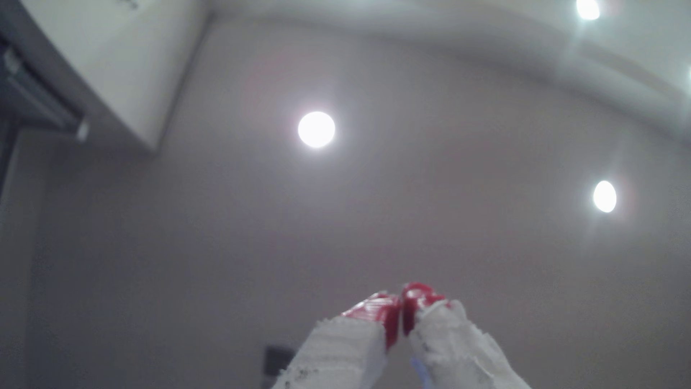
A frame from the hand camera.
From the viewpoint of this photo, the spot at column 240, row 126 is 1068mm away.
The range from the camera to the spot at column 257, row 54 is 1109mm.
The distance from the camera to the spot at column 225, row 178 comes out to 1042mm.
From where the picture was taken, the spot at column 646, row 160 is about 1174mm away.
